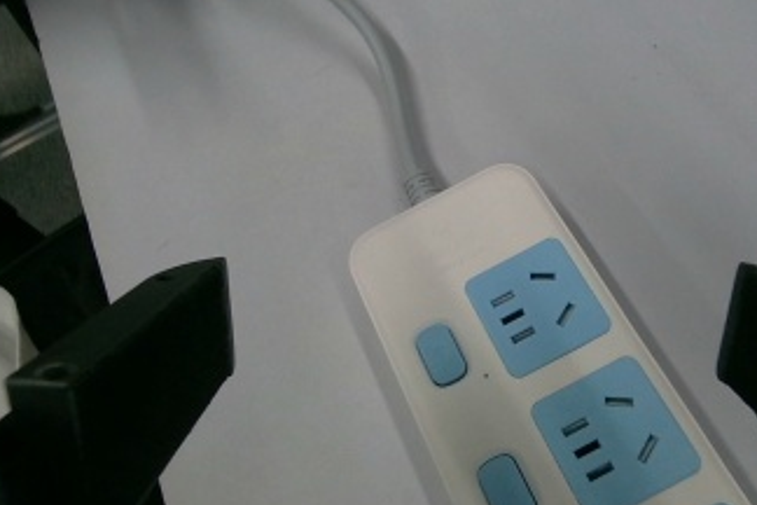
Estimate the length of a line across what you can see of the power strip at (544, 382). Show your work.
Real size ≈ 6.9 cm
Edges: (432, 456), (629, 327)
Size in pixels = √((629 − 432)² + (456 − 327)²) = 235 px
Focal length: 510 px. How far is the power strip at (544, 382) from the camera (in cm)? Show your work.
Depth = focal length × real size / size in pixels = 510 × 6.9 / 235 = 15.0 cm
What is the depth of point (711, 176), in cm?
19.0
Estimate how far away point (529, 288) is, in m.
0.159
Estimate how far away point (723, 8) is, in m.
0.214
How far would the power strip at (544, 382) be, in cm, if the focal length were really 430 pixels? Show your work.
Depth = focal length × real size / size in pixels = 430 × 6.9 / 235 = 12.6 cm
